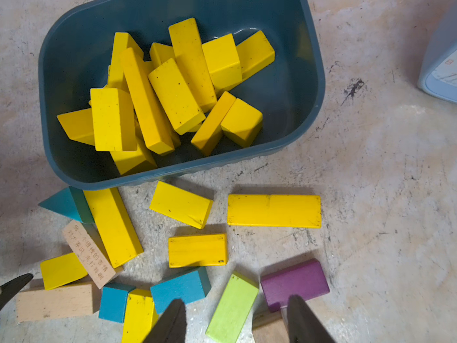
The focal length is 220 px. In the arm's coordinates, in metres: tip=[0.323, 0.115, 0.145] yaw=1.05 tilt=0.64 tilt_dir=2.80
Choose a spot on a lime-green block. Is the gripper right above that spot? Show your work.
Lime-green block: pixel (232, 311)
Where the gripper would land: (251, 267)
Error right in the picture ≈ -0.017 m
Error up in the picture ≈ -0.036 m
Picture right, in the arm's axes = (cos(yaw), sin(yaw)) = (cos(1.05), sin(1.05)) = (0.498, 0.867)
Picture up, in the arm's axes = (-sin(yaw), cos(yaw)) = (-0.867, 0.498)
Move = error right × picture right + error up × picture up = -0.017 × (0.498, 0.867) + (-0.036) × (-0.867, 0.498) = (0.023, -0.033) m
New position = tip + move = (0.323, 0.115) + (0.023, -0.033) = (0.346, 0.082) m
Length of the move = √(0.023² + (-0.033)²) = 0.040 m
Lined up (within 0.02 m)? 0.040 ≥ 0.02, so no
